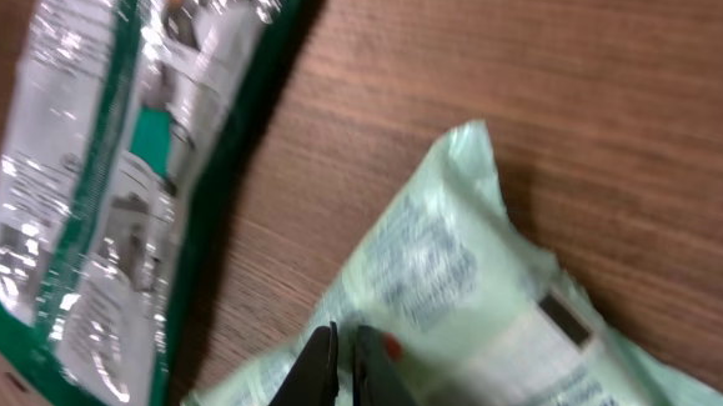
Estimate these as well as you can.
Q1. Work out which of pixel <497, 144> and pixel <259, 285> is closer to the camera. Answer in a sentence.
A1. I'd say pixel <497, 144>.

Q2. If I'm looking through this camera, how far away is pixel <309, 381>? Answer in a sentence.
A2. That's 7 centimeters.

Q3. How far from the glove pack at pixel <136, 160> is pixel <309, 381>? Answer in a sentence.
A3. The distance is about 13 centimeters.

Q4. Estimate the true distance between pixel <381, 191> and pixel <518, 128>. Tell me briefly.
A4. Roughly 4 centimeters.

Q5. how far away is the glove pack at pixel <136, 160> from the camera in this shot
Answer in a sentence.
A5. That's 15 centimeters.

Q6. How far is pixel <381, 191> from me, looking through this camera? Tell me briefly.
A6. 12 centimeters or so.

Q7. I'd like to know which is nearer the camera: pixel <187, 159> or pixel <518, 128>. Answer in a sentence.
A7. Pretty sure it's pixel <518, 128>.

Q8. Where along the depth axis is pixel <116, 322>, counting from the camera? Tell me briefly.
A8. Around 16 centimeters.

